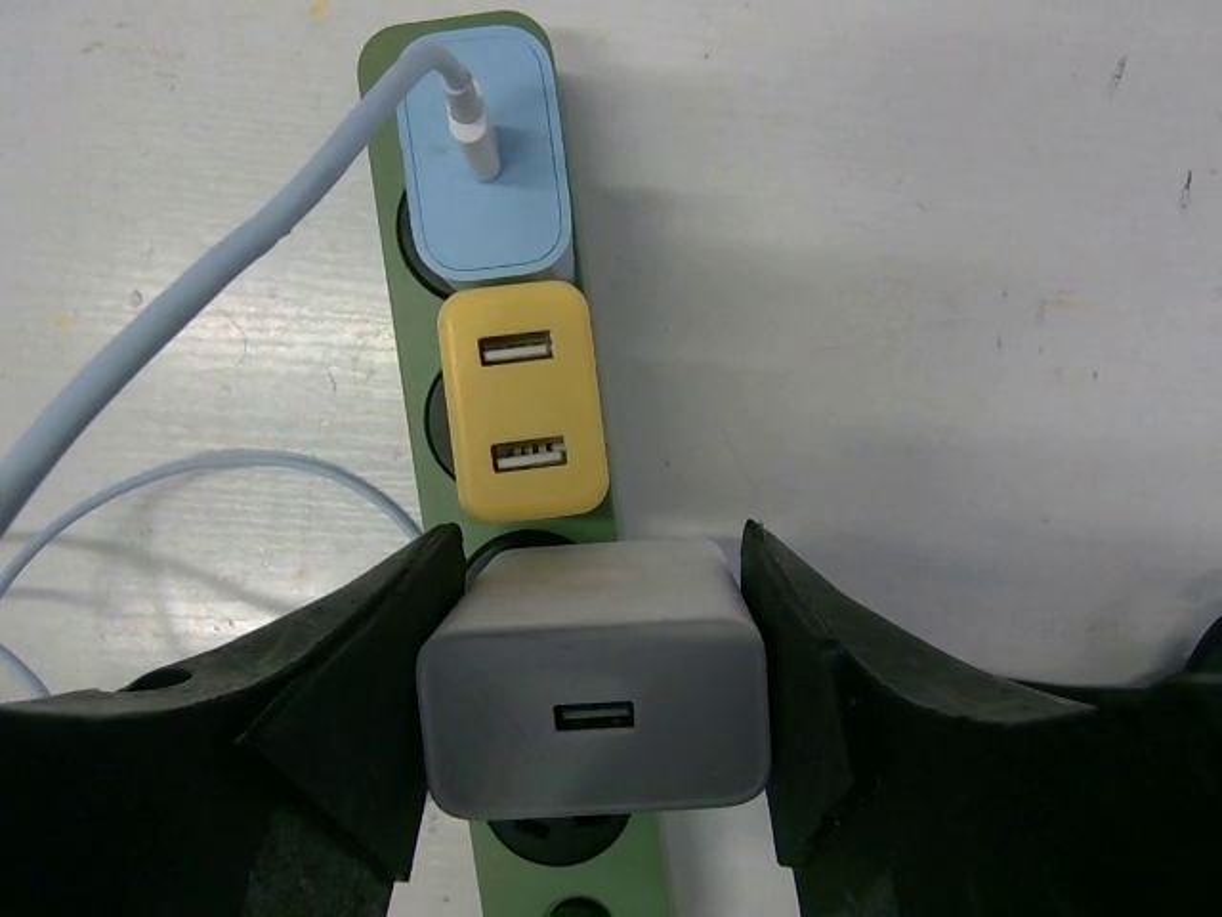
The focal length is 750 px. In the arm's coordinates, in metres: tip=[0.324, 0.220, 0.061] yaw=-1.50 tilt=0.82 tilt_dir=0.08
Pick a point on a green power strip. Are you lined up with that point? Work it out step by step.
Green power strip: at (625, 879)
Going straight down, the gripper lands at: (598, 547)
Error right in the picture ≈ 0.004 m
Error up in the picture ≈ -0.085 m
Picture right, in the arm's axes = (cos(yaw), sin(yaw)) = (cos(-1.50), sin(-1.50)) = (0.071, -0.997)
Picture up, in the arm's axes = (-sin(yaw), cos(yaw)) = (0.997, 0.071)
Move = error right * picture right + error up * picture up = 0.004 * (0.071, -0.997) + (-0.085) * (0.997, 0.071) = (-0.084, -0.010) m
New position = tip + move = (0.324, 0.220) + (-0.084, -0.010) = (0.240, 0.210) m
Length of the move = sqrt((-0.084)^2 + (-0.010)^2) = 0.085 m
Lined up (within 0.02 m)? 0.085 >= 0.02, so no
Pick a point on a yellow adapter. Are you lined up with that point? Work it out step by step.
Yellow adapter: at (520, 377)
Going straight down, the gripper lands at: (598, 547)
Error right in the picture ≈ -0.012 m
Error up in the picture ≈ 0.033 m
Picture right, in the arm's axes = (cos(yaw), sin(yaw)) = (cos(-1.50), sin(-1.50)) = (0.071, -0.997)
Picture up, in the arm's axes = (-sin(yaw), cos(yaw)) = (0.997, 0.071)
Move = error right * picture right + error up * picture up = -0.012 * (0.071, -0.997) + 0.033 * (0.997, 0.071) = (0.032, 0.014) m
New position = tip + move = (0.324, 0.220) + (0.032, 0.014) = (0.356, 0.234) m
Length of the move = sqrt(0.032^2 + 0.014^2) = 0.035 m
Lined up (within 0.02 m)? 0.035 >= 0.02, so no
